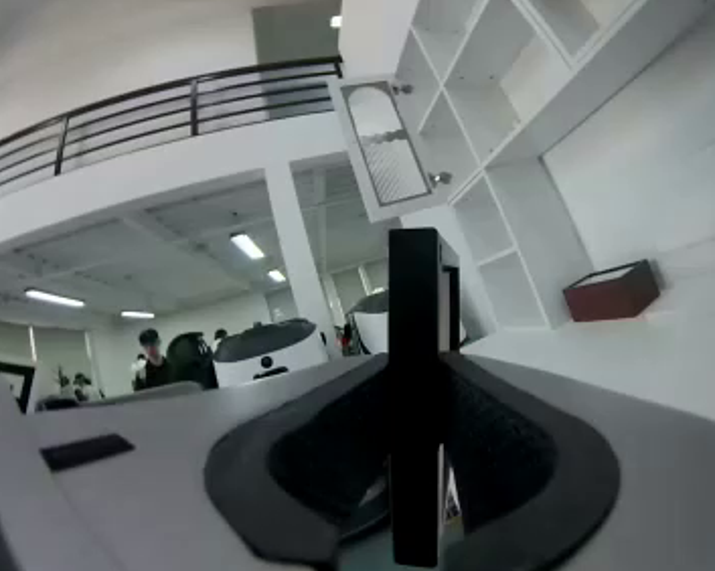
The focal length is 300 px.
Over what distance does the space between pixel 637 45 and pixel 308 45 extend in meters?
4.039

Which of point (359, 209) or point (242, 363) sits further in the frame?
point (359, 209)

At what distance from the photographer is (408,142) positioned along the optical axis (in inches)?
43.08

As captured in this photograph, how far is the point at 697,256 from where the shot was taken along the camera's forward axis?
1.500 feet

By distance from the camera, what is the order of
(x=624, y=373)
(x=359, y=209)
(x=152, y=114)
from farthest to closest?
(x=359, y=209), (x=152, y=114), (x=624, y=373)

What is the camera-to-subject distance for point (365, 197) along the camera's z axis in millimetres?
1053

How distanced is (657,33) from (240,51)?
395.4 centimetres

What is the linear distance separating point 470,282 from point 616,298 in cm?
106.0

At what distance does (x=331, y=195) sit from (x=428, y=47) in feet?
9.546

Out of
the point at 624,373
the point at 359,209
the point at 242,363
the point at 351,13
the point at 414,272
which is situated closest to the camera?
the point at 414,272

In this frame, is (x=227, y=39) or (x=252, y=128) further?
(x=227, y=39)

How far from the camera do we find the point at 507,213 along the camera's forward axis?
2.578ft

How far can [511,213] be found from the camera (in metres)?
0.787

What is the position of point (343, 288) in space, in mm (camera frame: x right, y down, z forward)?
(-296, 67, 6548)

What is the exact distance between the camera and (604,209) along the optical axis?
677mm

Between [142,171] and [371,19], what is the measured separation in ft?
7.487

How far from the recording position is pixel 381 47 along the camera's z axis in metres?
1.714

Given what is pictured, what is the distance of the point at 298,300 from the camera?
2358 mm

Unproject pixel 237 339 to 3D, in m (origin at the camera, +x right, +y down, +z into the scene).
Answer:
(-0.574, 0.267, 1.514)

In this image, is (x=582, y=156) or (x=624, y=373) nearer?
(x=624, y=373)

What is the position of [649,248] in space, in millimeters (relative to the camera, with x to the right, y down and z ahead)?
(757, -56, 584)

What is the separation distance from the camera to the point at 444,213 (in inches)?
66.16

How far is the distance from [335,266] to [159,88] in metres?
4.221
